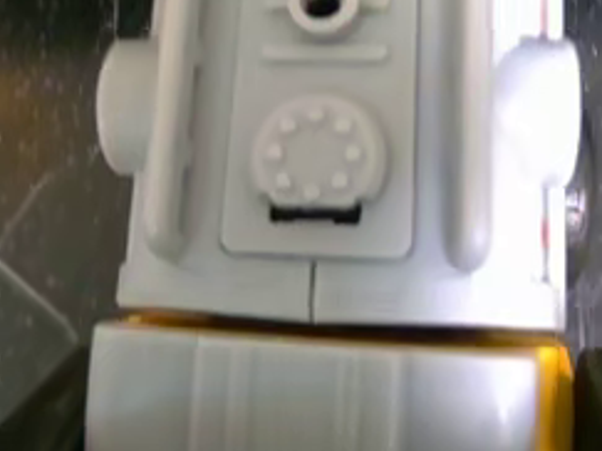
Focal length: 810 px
From the viewpoint of this photo, point (149, 283) is 8.3 centimeters away.
The camera sees point (320, 296) at a depth of 8.0 centimeters.
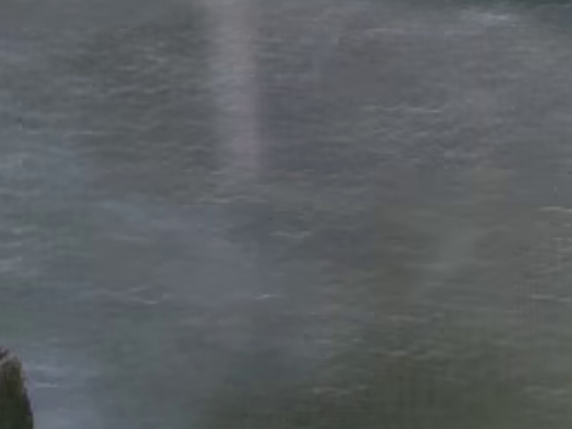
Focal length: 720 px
From the viewpoint of this photo, point (238, 243) is 21.7 centimeters away.
The camera sees point (471, 69) at a depth of 23.9 centimeters.
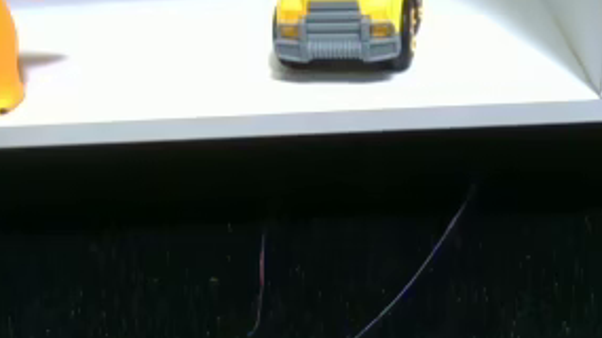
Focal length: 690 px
From the viewpoint of this photo, point (292, 243) is 38.2 centimeters away.
The camera sees point (22, 248) at a depth of 40.8 centimeters.
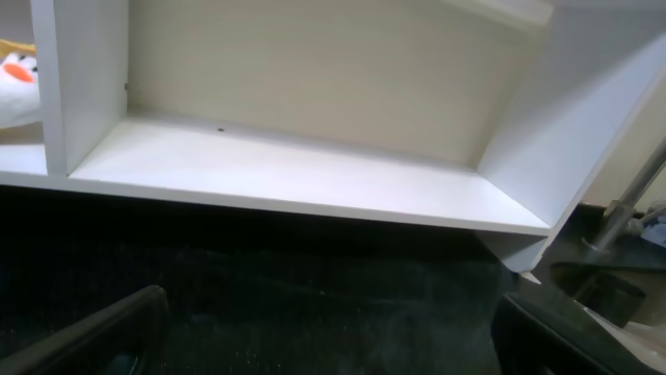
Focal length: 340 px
From the viewpoint of this photo, point (98, 139) is 31.7 centimeters away.
The camera sees point (467, 292) at a depth of 41.7 centimeters.
